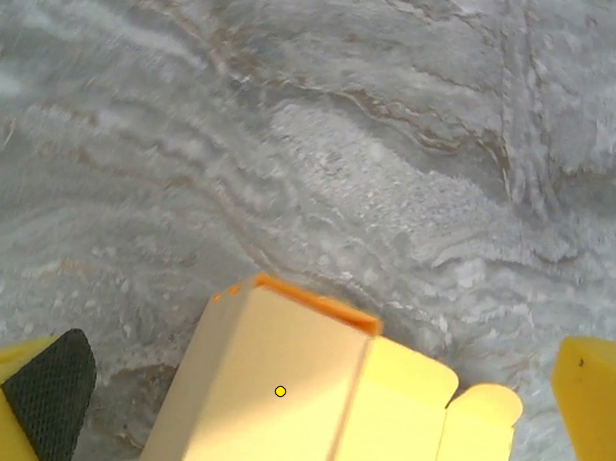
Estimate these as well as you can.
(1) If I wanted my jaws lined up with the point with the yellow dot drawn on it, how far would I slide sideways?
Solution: left: 0.010 m
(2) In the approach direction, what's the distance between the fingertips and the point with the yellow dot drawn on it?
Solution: 0.021 m
